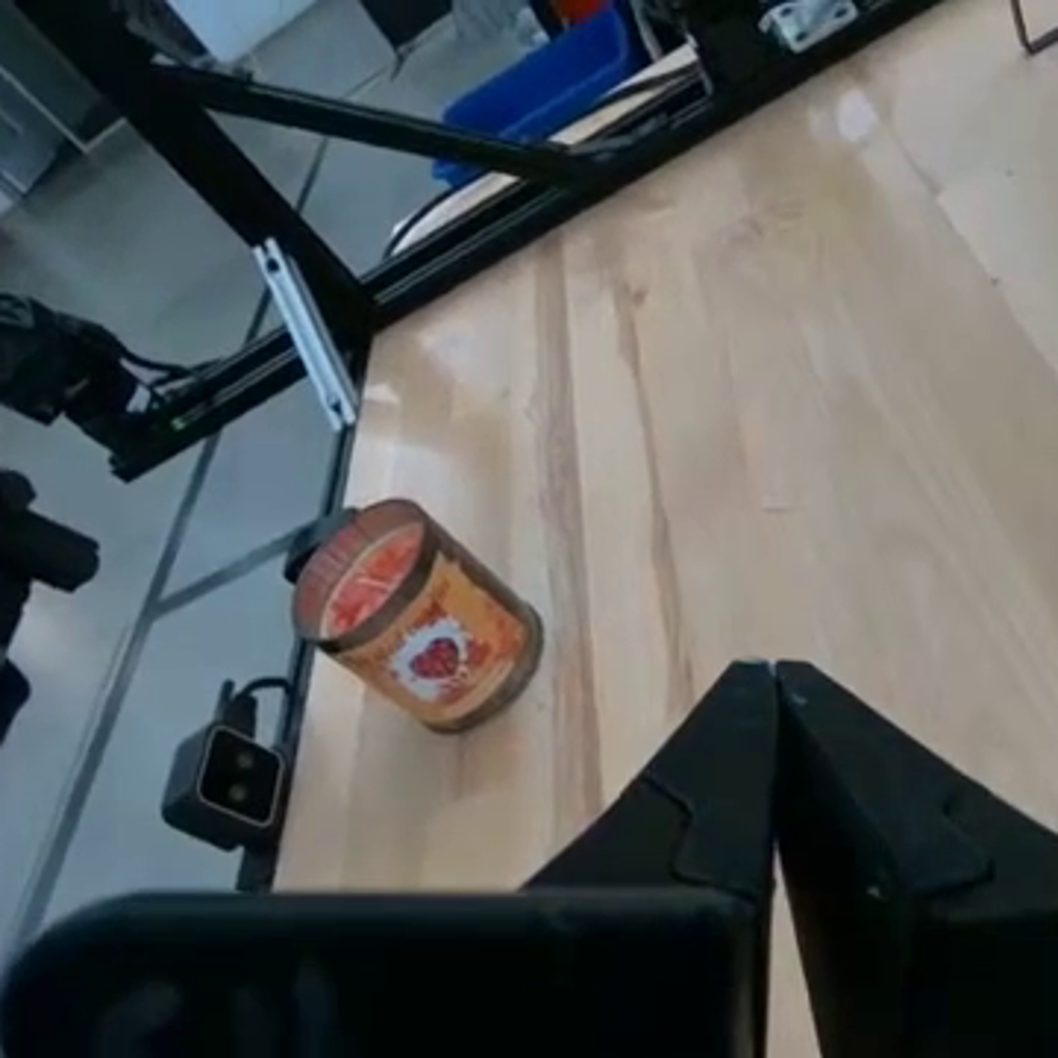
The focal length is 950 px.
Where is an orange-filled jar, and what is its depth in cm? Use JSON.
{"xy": [409, 612], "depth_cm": 40.1}
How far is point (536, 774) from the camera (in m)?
0.416
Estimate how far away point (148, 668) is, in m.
2.410
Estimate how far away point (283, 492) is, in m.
2.638
